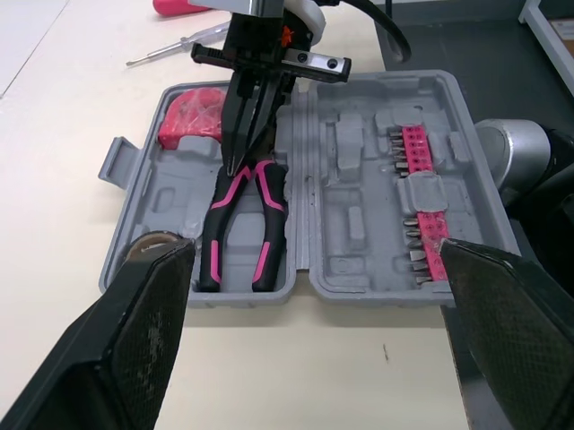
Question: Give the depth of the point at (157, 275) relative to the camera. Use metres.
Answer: In this image, the depth of the point at (157, 275) is roughly 0.073 m.

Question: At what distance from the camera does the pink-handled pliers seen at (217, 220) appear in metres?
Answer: The camera is separated from the pink-handled pliers seen at (217, 220) by 0.226 m.

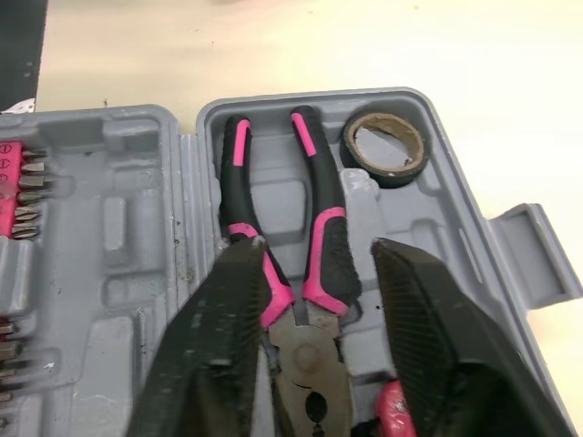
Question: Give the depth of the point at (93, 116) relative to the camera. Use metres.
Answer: In this image, the depth of the point at (93, 116) is roughly 0.161 m.

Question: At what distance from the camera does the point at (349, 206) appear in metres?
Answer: The camera is separated from the point at (349, 206) by 0.157 m.

